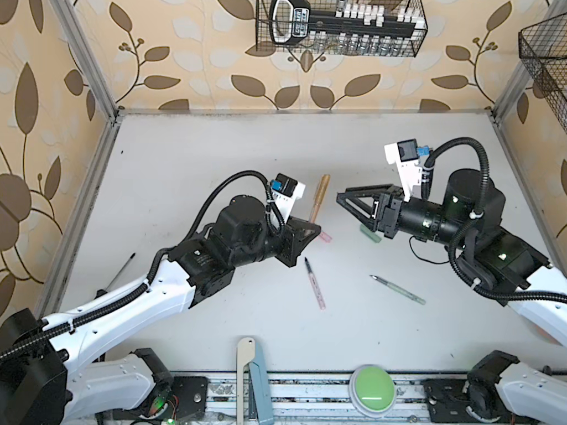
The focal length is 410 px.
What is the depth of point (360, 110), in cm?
124.5
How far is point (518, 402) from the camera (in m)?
0.607
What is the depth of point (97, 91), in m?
1.188
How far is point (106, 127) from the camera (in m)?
1.255
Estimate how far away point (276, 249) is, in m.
0.673
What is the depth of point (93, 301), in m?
0.485
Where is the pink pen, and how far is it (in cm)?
(317, 291), 88.2 cm
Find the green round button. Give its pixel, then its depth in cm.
(372, 389), 77.4 cm
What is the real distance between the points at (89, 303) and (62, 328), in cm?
4.7
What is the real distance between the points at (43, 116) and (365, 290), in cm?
81.6
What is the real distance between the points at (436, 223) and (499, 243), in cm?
8.4
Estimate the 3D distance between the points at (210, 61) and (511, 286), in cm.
88.7
